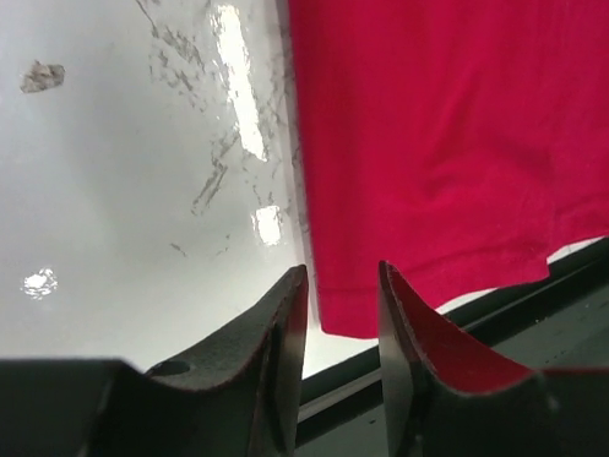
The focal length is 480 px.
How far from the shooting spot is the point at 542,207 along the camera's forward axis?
21.2cm

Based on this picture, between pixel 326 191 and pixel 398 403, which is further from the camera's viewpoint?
pixel 326 191

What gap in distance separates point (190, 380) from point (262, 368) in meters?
0.012

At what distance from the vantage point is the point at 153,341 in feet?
0.565

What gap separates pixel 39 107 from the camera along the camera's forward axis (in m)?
0.130

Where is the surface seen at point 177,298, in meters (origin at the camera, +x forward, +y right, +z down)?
(0.169, -0.043, 0.024)

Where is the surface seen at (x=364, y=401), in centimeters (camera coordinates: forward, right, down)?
(23.7, 3.0, 8.5)

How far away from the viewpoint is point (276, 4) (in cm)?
14.3

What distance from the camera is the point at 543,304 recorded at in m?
0.275

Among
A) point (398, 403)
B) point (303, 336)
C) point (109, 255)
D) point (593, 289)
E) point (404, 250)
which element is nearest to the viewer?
point (398, 403)

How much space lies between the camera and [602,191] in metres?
0.237

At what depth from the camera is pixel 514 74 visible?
0.615 ft

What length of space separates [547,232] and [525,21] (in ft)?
0.315

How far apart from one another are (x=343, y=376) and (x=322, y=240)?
82mm

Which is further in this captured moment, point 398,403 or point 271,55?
point 271,55

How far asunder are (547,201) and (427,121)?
76 mm

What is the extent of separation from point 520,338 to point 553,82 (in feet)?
0.477

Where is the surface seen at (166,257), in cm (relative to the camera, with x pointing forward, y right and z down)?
(16.2, -4.5, 1.0)

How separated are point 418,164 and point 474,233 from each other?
0.047m

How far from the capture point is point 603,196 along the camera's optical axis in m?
0.238

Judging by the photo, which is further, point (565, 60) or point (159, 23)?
point (565, 60)

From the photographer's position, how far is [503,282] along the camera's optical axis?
22.1 centimetres

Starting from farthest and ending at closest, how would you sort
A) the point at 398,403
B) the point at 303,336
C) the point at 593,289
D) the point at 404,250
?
the point at 593,289, the point at 404,250, the point at 303,336, the point at 398,403
